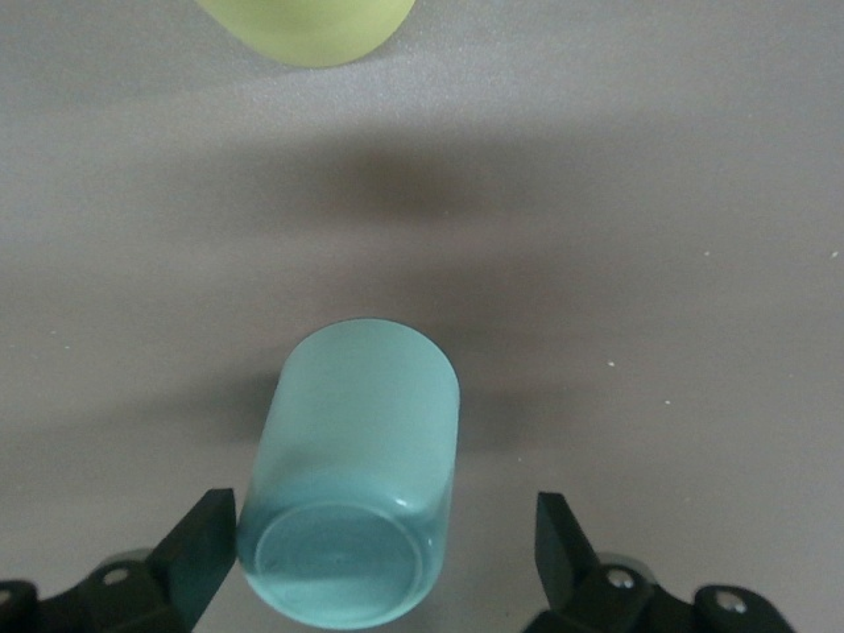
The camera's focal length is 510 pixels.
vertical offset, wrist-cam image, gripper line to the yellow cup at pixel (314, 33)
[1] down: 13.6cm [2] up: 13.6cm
2
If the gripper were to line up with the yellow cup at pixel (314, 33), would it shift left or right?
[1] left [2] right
1
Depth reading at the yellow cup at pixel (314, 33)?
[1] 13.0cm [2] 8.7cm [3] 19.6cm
1
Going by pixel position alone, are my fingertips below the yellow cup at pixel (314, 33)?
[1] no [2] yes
2
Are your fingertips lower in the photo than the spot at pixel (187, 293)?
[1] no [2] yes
2
